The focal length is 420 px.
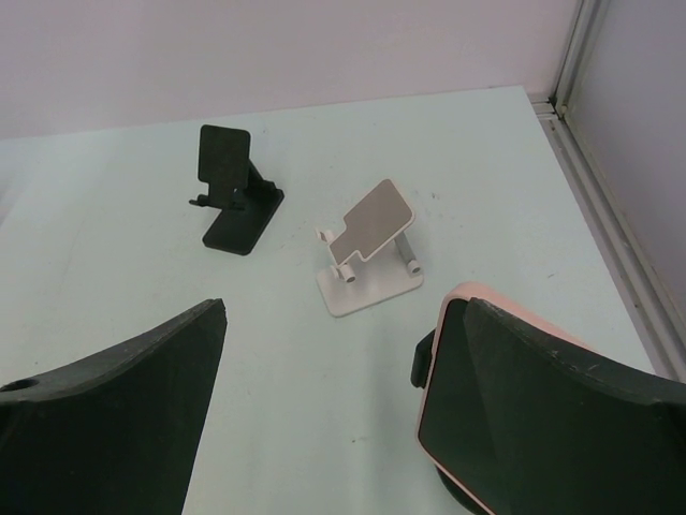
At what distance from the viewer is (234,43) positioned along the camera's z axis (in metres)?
0.62

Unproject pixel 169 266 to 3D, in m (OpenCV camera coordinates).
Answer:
(-0.219, 0.012, 0.530)

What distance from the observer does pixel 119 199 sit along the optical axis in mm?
623

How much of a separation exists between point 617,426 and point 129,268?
56.8 cm

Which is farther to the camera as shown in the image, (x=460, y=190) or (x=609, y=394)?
(x=460, y=190)

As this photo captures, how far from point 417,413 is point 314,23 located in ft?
1.76

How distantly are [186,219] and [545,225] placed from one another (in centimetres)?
46.4

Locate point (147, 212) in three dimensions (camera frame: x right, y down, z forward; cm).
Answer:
(-27.7, -6.3, 59.7)

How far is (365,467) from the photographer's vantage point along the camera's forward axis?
1.180 feet

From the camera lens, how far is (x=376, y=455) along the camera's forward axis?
1.196 feet

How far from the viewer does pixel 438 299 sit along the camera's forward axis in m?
0.45

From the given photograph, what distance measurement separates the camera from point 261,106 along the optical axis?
70.8 cm

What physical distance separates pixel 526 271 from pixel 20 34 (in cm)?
77.2

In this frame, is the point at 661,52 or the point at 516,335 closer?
the point at 516,335

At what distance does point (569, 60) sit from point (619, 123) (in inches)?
5.68

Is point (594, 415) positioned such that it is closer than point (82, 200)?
Yes

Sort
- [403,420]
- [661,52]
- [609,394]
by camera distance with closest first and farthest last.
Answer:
[609,394] → [403,420] → [661,52]

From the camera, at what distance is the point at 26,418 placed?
5.8 centimetres

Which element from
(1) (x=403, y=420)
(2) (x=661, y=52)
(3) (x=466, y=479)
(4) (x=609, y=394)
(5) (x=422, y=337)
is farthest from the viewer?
(2) (x=661, y=52)

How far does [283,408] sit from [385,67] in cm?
51.9

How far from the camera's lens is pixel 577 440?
0.08 meters

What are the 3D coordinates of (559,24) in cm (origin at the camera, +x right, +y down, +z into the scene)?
(31.1, -33.5, 59.4)

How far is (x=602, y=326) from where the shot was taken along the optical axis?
1.337 feet
